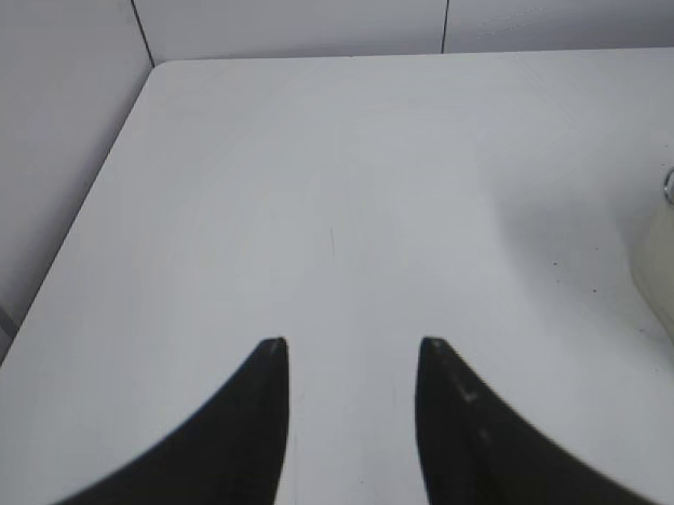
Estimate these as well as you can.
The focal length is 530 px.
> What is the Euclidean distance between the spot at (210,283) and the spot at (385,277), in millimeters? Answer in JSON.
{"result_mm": 147}
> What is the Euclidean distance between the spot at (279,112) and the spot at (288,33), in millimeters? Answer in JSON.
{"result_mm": 135}
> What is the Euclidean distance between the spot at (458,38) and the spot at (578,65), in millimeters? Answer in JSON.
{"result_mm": 149}
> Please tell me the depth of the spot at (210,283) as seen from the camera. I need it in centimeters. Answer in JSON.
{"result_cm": 44.9}
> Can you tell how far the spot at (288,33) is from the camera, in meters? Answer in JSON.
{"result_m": 0.671}
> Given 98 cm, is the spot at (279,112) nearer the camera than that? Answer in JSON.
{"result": true}
